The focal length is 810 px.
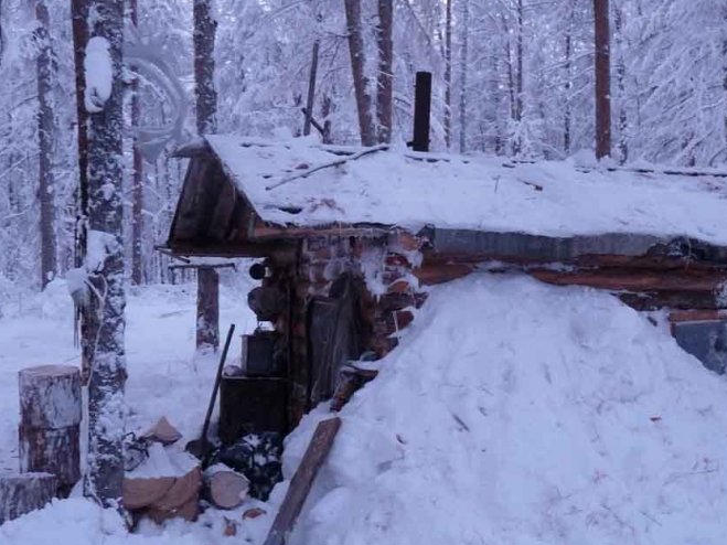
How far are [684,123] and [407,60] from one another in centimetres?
656

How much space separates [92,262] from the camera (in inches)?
250

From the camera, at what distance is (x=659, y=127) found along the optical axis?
1937 cm

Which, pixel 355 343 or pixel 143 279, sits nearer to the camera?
pixel 355 343

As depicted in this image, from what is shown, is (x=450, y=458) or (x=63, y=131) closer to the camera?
(x=450, y=458)

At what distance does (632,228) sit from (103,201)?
14.4ft

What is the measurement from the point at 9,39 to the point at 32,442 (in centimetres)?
1511

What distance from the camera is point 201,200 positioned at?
30.8 ft

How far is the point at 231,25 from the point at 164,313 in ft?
36.1

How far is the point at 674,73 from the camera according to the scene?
16.7m

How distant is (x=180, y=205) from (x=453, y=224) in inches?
157

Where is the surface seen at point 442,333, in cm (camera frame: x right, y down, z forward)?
(67, 51, 665)

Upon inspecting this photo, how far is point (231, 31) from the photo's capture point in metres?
26.7

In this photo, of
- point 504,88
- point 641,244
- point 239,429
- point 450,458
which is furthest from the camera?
point 504,88

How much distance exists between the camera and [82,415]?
23.9 feet

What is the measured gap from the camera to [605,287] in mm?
7547

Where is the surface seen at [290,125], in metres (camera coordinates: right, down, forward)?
(-2.21, -4.63, 26.16)

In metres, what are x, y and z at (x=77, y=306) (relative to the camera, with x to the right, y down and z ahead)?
(-2.17, 0.27, 6.59)

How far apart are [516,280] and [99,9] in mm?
3988

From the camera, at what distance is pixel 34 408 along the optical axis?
23.3ft

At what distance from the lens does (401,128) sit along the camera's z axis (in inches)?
731

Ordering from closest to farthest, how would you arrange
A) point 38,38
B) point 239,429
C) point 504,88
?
1. point 239,429
2. point 38,38
3. point 504,88

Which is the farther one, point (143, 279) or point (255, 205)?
point (143, 279)
